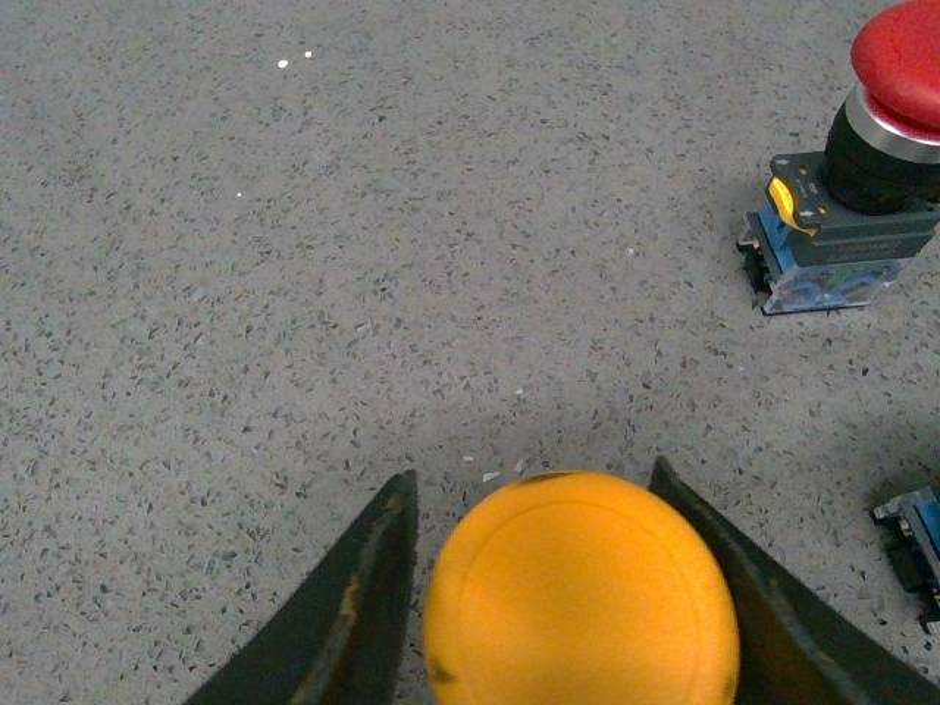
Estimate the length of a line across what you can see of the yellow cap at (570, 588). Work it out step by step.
Real size: about 3.7 cm
Edge pixels: (429, 588), (727, 588)
Size in the image = 727 - 429 = 298 px
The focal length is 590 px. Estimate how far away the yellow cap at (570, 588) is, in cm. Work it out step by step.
Depth = focal length * real size / size in the image = 590 * 3.7 / 298 = 7.3 cm
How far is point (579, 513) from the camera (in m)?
0.074
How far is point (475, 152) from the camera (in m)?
0.216
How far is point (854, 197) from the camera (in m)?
0.140
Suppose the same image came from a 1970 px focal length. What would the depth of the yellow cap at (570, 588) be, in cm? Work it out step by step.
Depth = focal length * real size / size in the image = 1970 * 3.7 / 298 = 24.5 cm
